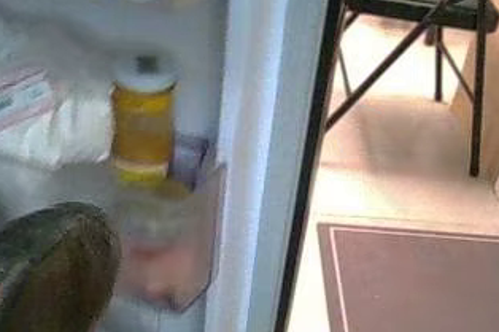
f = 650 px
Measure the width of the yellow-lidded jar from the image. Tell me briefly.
3.7 centimeters, roughly.
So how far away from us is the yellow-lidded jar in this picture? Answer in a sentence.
It's 40.9 centimeters away.
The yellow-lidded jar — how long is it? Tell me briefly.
Estimated 8.4 centimeters.
